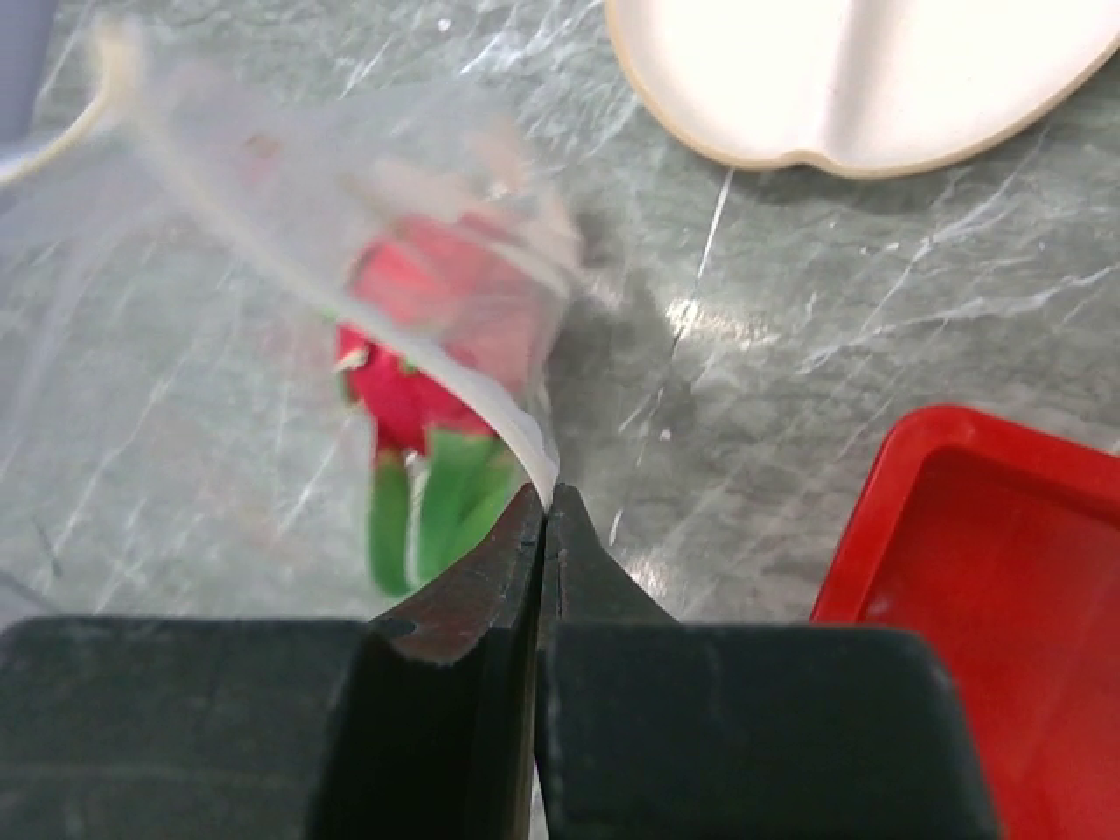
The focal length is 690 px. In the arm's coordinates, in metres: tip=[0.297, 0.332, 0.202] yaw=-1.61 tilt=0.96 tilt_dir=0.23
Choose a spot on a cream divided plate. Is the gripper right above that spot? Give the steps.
Cream divided plate: at (858, 88)
Going straight down, the gripper lands at: (709, 469)
Gap right in the picture ≈ 0.067 m
Gap up in the picture ≈ 0.159 m
Picture right, in the arm's axes = (cos(yaw), sin(yaw)) = (cos(-1.61), sin(-1.61)) = (-0.039, -0.999)
Picture up, in the arm's axes = (-sin(yaw), cos(yaw)) = (0.999, -0.039)
Move = gap right × picture right + gap up × picture up = 0.067 × (-0.039, -0.999) + 0.159 × (0.999, -0.039) = (0.156, -0.073) m
Target = tip + move = (0.297, 0.332) + (0.156, -0.073) = (0.453, 0.259) m
Length of the move = √(0.156² + (-0.073)²) = 0.172 m
Lined up (within 0.02 m)? 0.172 ≥ 0.02, so no
